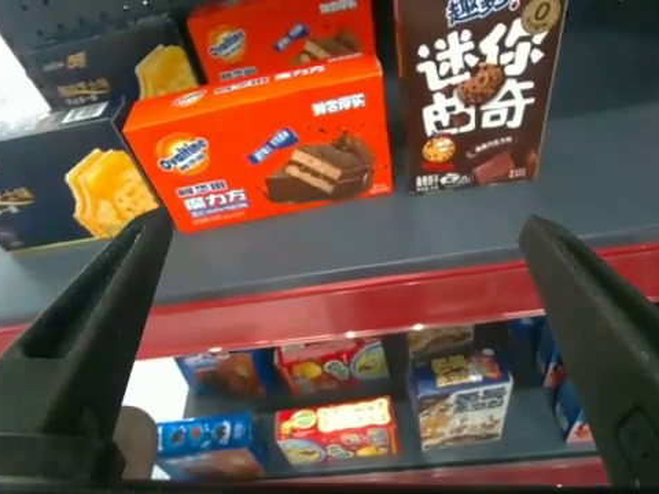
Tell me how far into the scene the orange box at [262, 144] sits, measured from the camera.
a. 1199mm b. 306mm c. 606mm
b. 306mm
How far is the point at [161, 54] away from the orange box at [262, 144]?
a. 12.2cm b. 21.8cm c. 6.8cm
b. 21.8cm
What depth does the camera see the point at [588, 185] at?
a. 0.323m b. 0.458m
a. 0.323m
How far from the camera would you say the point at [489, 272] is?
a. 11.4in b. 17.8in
a. 11.4in
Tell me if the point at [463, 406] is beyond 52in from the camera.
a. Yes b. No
b. No
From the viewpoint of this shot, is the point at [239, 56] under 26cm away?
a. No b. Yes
a. No
